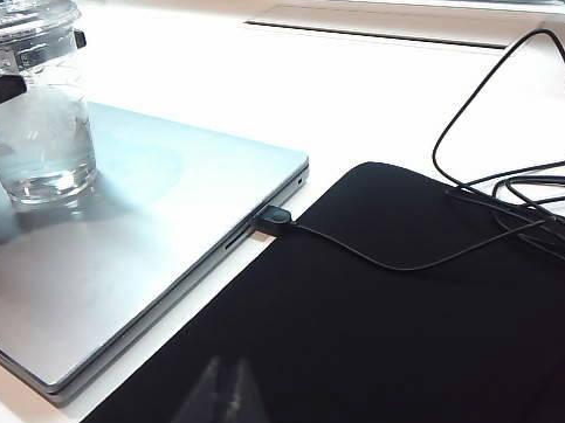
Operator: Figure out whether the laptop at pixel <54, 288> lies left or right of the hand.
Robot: left
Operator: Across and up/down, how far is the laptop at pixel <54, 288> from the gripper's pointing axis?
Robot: left 12.2 cm, then down 13.0 cm
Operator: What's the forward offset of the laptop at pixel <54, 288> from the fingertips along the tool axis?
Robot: roughly 16.0 cm
